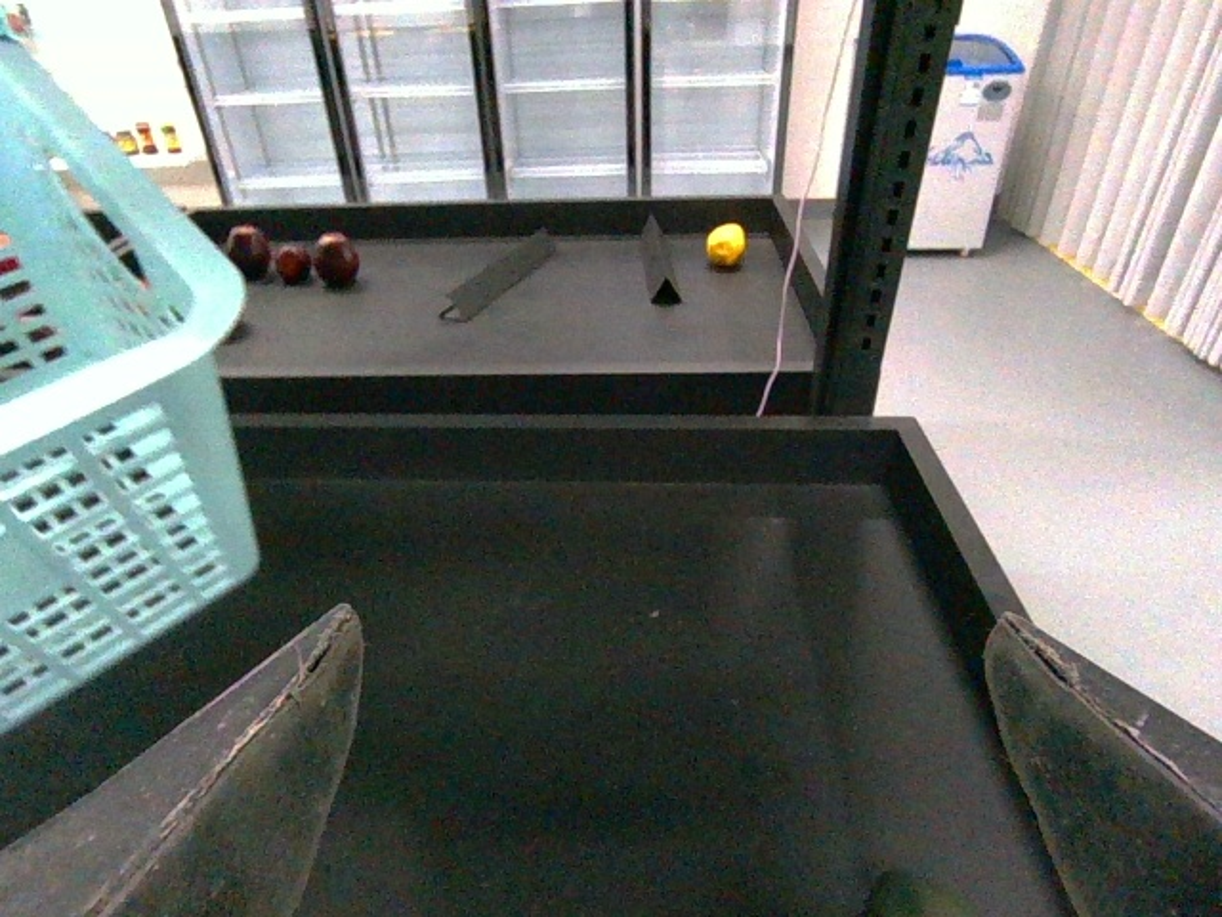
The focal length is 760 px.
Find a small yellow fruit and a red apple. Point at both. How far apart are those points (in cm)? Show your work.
Small yellow fruit: at (728, 239), depth ≈ 132.8 cm
Red apple: at (337, 262), depth ≈ 128.7 cm
Offset in the image plane ≈ 67.2 cm
Depth offset = 132.8 - 128.7 = 4.1 cm
Distance = sqrt(offset in the image plane^2 + depth offset^2) = sqrt(67.2^2 + 4.1^2) = 67.3 cm
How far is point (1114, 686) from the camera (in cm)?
8.1
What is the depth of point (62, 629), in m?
0.301
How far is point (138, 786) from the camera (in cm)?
6.6
